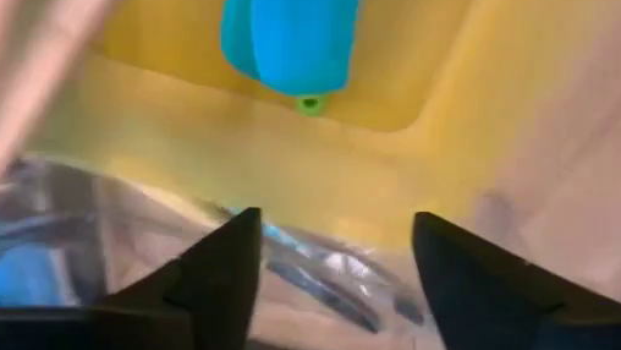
farther target (the point at (157, 163), the point at (270, 271)) - The point at (270, 271)
camera depth of the point at (462, 258) - 8.0 cm
the point at (375, 214) depth value - 21.8 cm
the point at (492, 316) to the point at (375, 214) dist - 14.7 cm
deeper of the point at (600, 125) and the point at (492, 316) - The point at (600, 125)
depth of the point at (567, 307) - 6.0 cm
range the point at (270, 271) to the point at (157, 163) - 10.2 cm
